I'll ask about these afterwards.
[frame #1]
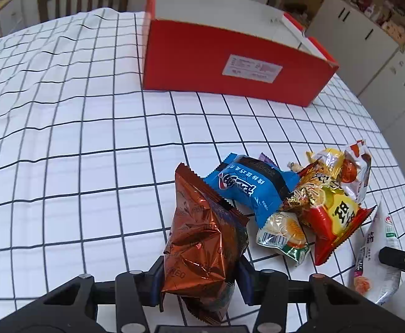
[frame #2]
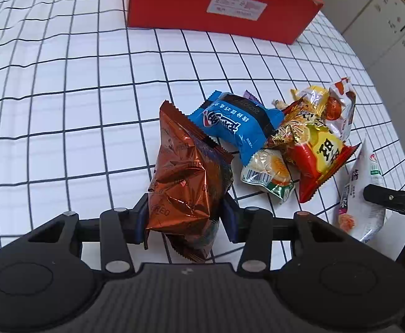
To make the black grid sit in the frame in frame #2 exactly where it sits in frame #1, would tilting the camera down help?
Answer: No
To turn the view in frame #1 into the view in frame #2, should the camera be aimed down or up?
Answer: Down
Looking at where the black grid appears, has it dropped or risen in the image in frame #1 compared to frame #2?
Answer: Dropped
